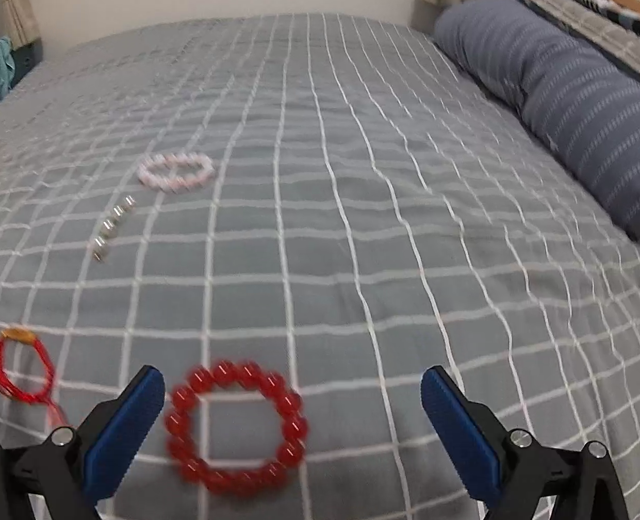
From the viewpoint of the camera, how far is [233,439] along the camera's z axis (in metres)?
0.14

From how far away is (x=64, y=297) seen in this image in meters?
0.17

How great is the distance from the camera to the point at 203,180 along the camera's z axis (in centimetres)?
25.9

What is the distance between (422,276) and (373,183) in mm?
106

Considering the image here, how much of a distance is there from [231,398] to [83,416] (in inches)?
3.57

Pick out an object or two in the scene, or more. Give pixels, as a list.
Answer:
- pink bracelet (177,170)
- red bead bracelet (235,426)

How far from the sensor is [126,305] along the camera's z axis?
17.5cm

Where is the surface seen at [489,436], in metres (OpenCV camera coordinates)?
(0.046, 0.045, 0.066)

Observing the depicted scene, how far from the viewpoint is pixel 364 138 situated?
14.02 inches

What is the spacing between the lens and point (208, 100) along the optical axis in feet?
1.40

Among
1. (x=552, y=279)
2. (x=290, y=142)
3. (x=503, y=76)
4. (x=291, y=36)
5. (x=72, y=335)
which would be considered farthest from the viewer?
(x=291, y=36)

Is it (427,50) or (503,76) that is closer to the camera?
(503,76)

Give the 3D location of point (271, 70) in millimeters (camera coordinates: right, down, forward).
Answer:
(-91, -386, 556)

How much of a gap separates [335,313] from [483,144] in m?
0.38

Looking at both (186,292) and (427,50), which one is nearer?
(186,292)

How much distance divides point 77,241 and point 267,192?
0.17 metres

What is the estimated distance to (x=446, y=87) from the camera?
61.5cm

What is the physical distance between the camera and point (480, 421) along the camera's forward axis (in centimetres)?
7.3
